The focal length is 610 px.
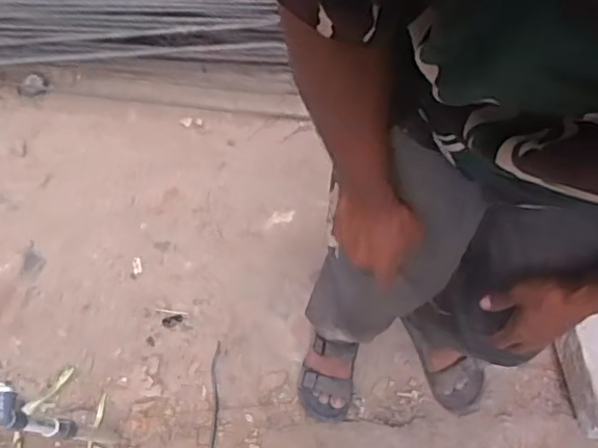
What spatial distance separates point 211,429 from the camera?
1.175 meters

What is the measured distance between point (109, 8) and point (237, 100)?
0.340 meters

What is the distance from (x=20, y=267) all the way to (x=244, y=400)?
585mm

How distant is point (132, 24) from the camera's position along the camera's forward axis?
1.427m

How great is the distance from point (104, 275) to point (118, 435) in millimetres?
352

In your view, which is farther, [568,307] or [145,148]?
[145,148]

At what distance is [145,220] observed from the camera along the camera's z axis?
4.433 feet

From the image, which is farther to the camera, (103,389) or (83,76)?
(83,76)

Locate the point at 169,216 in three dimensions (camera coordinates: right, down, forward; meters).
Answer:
(-0.285, -0.011, 1.346)

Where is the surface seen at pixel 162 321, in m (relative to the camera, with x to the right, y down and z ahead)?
(-0.291, 0.211, 1.282)

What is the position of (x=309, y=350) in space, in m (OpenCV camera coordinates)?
(0.020, 0.256, 1.200)

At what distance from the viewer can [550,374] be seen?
1.184 meters

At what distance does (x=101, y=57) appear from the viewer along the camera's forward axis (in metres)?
1.438

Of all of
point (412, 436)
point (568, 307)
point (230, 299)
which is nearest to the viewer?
point (568, 307)

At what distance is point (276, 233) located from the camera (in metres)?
1.349

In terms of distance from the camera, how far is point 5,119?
144.1 cm

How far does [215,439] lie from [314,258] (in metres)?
0.438

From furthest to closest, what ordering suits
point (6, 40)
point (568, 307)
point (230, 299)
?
point (6, 40)
point (230, 299)
point (568, 307)

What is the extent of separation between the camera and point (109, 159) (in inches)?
54.98

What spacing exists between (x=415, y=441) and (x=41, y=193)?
0.974 m

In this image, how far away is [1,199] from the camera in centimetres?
139.9

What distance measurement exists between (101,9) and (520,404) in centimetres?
122.4

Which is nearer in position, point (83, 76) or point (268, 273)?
point (268, 273)
